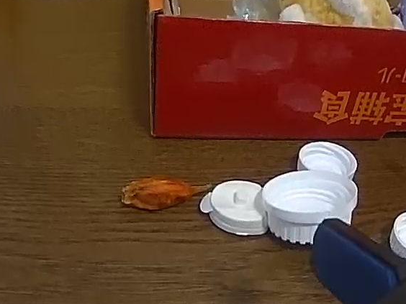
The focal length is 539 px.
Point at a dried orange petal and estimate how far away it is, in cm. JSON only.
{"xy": [154, 192], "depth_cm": 23.6}
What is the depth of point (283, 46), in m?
0.255
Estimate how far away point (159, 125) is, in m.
0.284
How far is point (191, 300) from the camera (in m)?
0.196
